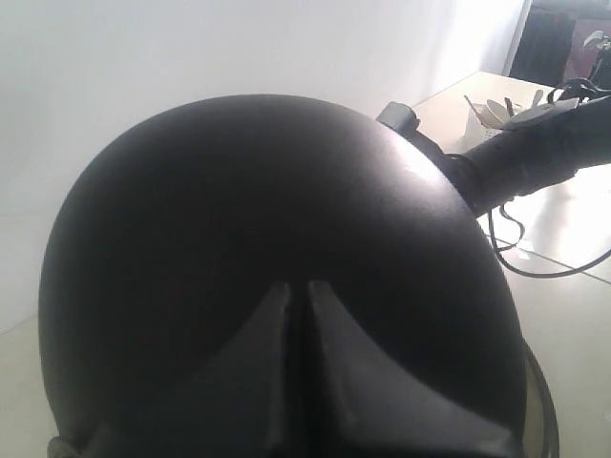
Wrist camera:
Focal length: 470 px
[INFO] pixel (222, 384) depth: 69 mm
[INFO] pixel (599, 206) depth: 902 mm
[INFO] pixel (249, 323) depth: 91 mm
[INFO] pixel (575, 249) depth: 778 mm
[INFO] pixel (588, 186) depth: 969 mm
